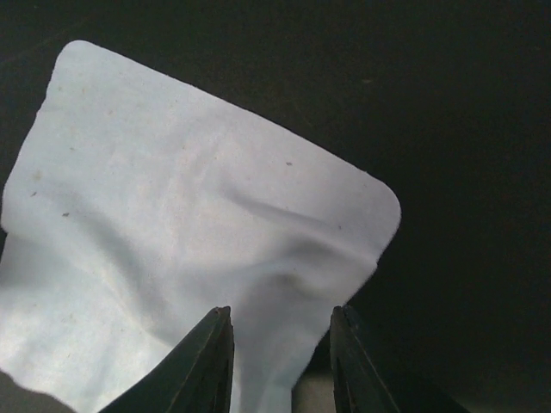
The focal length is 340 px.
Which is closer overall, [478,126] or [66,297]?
[478,126]

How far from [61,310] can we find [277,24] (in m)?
0.133

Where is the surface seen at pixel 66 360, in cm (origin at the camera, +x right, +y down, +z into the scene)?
(-8.2, 6.1, 13.3)

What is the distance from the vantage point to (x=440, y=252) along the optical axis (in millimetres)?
99

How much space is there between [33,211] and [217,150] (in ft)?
0.268

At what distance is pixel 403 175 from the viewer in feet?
0.328

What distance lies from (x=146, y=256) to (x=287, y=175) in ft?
0.193

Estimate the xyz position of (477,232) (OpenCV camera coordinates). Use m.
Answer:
(0.059, 0.007, 0.097)

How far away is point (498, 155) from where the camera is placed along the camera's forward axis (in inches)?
3.70

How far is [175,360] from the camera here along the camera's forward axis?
6.4cm

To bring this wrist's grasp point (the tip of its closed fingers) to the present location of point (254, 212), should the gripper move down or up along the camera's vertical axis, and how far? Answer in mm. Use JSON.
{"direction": "up", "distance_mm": 32}

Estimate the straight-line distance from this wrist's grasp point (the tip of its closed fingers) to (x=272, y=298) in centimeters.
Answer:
1.7

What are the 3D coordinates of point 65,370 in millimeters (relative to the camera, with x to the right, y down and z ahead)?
(-82, 65, 133)

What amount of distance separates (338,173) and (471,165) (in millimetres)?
38

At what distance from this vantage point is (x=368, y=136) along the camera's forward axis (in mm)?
102

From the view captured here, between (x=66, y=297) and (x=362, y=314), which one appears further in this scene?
(x=66, y=297)

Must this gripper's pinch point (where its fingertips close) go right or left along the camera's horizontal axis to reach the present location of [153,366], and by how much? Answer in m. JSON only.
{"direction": "left", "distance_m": 0.046}

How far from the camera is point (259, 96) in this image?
10.8cm

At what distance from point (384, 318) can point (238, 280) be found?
4.8 centimetres

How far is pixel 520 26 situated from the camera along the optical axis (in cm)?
9.1

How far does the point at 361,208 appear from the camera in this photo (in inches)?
4.08

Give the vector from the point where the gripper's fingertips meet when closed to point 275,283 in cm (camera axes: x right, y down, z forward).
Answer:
(-0.1, -0.8, 1.6)

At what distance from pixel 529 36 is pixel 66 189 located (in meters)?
0.158

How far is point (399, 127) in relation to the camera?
0.326ft
